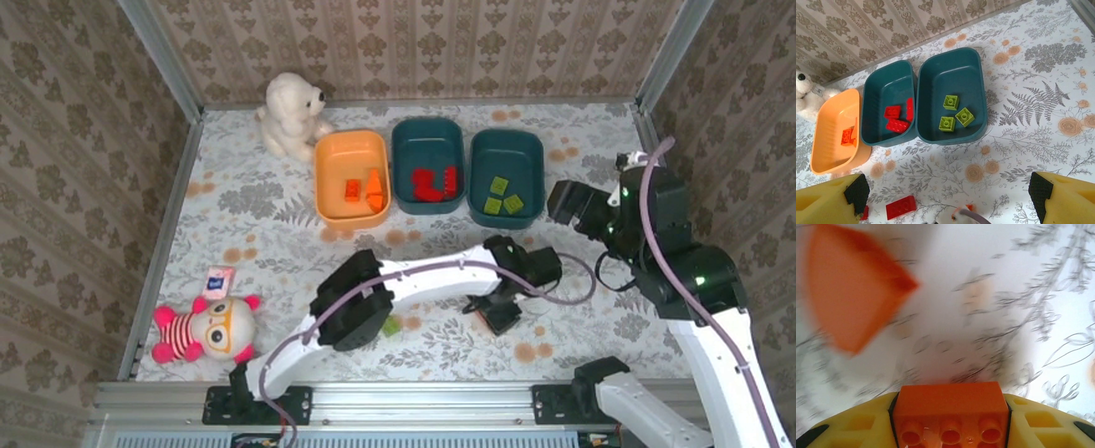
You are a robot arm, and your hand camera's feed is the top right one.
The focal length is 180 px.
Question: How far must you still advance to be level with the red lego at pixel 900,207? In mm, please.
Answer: Roughly 203 mm.

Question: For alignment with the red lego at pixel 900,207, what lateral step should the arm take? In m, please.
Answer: Left by 0.102 m.

